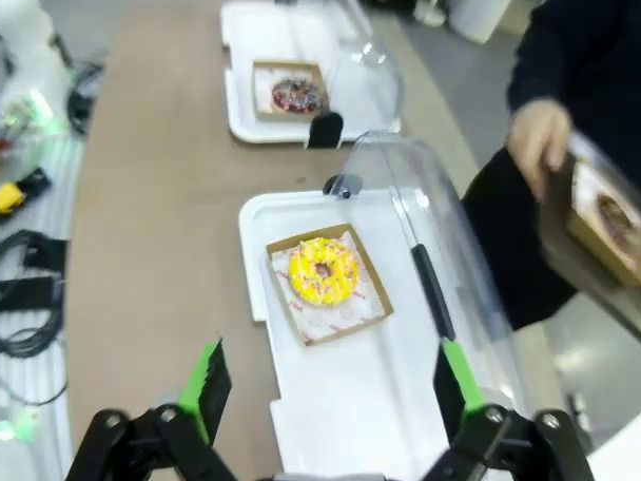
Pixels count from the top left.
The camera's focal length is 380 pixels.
> Give me the direct distance from pixel column 349, row 90 to pixel column 593, row 345. Measure in mm. A rough figure will do.
1872 mm
> How far apart are pixel column 198, row 288 and pixel column 399, row 424 in real space, point to point, in mm? A rough figure will do.
314 mm
> Which has the larger distance to the camera, pixel column 349, row 90 or pixel column 593, row 345?
pixel column 593, row 345
> Estimate the camera's range to pixel column 399, row 424. Measure in mm. A rough figure will do.
440 mm
> In three-dimensional space, how far apart are pixel column 583, row 414 and pixel column 328, row 73, in mm? A rough figure will do.
1857 mm
> Under 200 mm from the camera, pixel column 198, row 288? True or false?
false
> How far does pixel column 163, row 203 lie from the point of view of this shot, in mm? A rough figure will do.
528 mm
